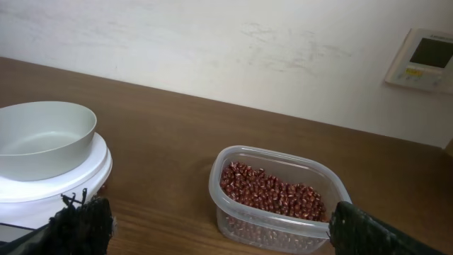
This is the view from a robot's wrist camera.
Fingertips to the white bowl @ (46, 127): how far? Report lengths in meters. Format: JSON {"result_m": 0.330}
